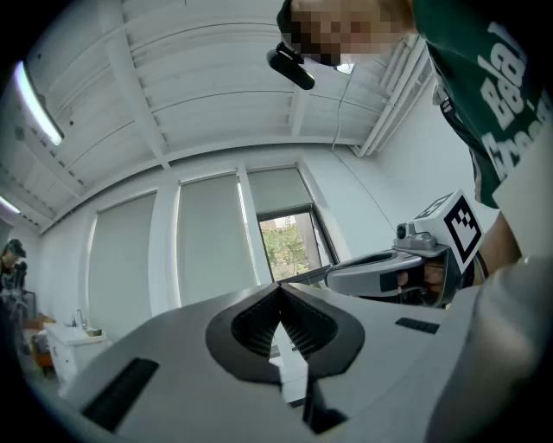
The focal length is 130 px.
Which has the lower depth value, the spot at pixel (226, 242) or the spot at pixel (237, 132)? the spot at pixel (226, 242)
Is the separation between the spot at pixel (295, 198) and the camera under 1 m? nope
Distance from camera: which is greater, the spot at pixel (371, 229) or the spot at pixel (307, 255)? the spot at pixel (307, 255)
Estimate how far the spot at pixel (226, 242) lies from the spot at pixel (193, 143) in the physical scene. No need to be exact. 1.2 m
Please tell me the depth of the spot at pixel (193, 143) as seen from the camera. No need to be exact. 1.2 m
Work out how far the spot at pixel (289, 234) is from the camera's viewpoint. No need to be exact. 1.5 m
